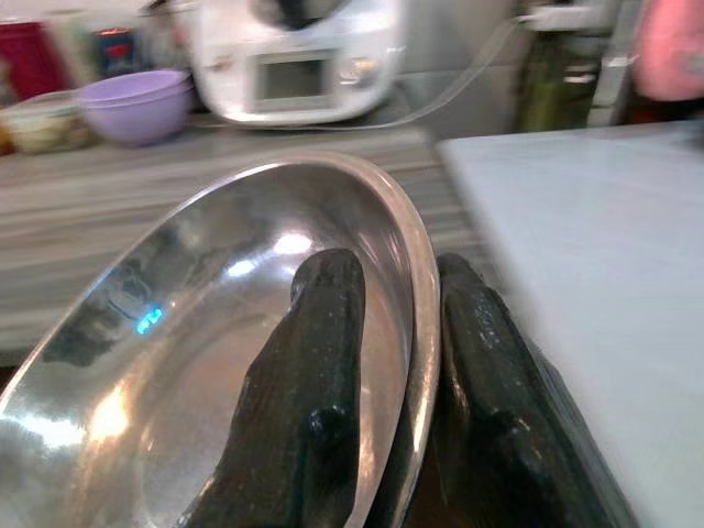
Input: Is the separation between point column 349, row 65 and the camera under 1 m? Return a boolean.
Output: True
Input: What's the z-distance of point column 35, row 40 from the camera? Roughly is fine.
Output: ~79 cm
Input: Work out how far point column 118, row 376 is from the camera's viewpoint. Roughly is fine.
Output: ~18 cm
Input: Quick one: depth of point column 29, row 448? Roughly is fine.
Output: ~15 cm
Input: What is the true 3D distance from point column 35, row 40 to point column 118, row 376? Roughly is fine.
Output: ~88 cm
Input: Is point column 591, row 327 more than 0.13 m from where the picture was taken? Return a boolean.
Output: True
